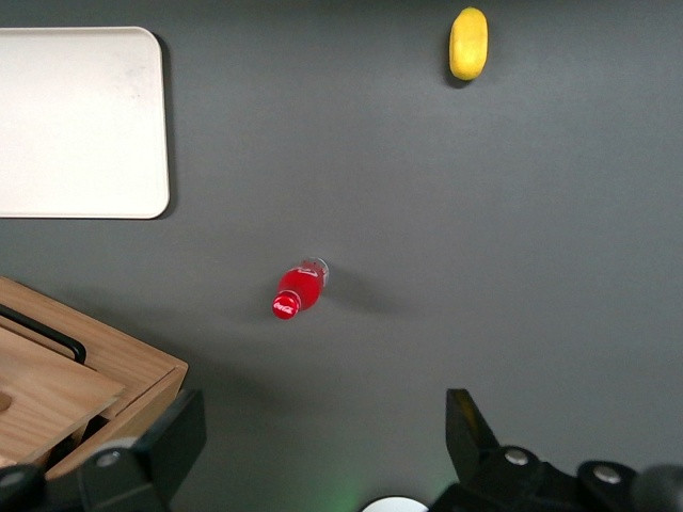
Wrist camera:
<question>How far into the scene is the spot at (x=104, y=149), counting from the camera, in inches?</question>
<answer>24.2 inches</answer>
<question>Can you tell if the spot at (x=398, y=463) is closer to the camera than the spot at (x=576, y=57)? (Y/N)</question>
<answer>N</answer>
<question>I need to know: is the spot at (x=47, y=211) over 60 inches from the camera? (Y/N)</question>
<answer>N</answer>
